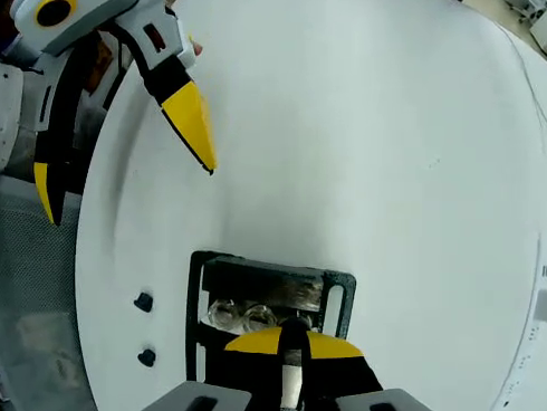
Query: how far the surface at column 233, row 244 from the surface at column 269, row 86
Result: About 15.1 cm, straight-line.
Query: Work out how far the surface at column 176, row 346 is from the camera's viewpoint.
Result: Somewhere near 18.3 cm.
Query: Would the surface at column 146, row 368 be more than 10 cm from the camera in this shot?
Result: yes
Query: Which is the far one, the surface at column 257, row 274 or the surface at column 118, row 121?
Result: I think the surface at column 118, row 121.
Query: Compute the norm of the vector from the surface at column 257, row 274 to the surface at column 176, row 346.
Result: ~12.9 cm
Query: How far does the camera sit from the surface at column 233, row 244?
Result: Somewhere near 19.1 cm.
